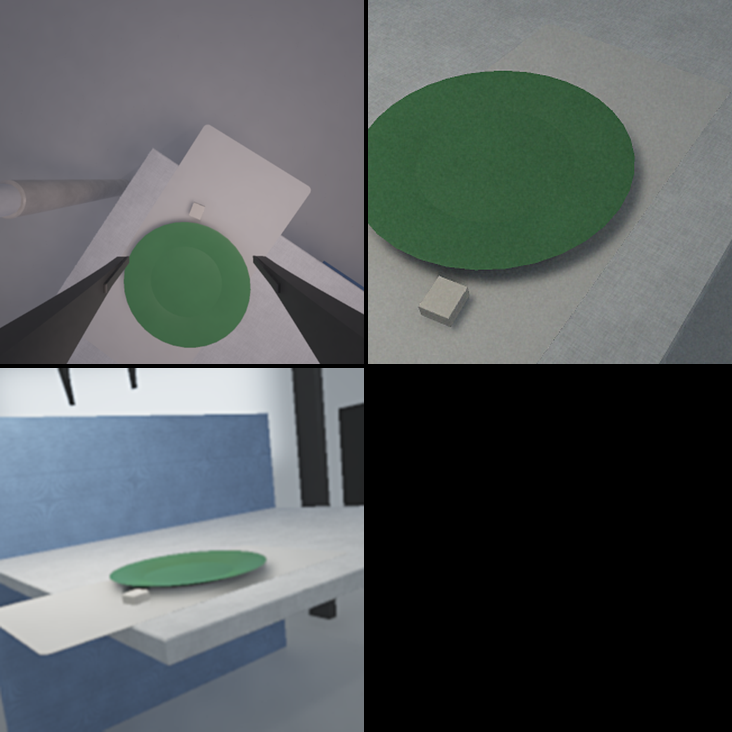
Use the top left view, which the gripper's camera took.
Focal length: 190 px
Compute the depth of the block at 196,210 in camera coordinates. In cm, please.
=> ~38.7 cm
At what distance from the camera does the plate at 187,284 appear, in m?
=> ~0.401 m
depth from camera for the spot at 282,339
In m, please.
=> ~0.386 m
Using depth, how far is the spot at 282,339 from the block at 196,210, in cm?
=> ~32.9 cm
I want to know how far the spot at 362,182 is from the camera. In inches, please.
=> ~36.1 in
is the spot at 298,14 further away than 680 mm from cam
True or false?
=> True
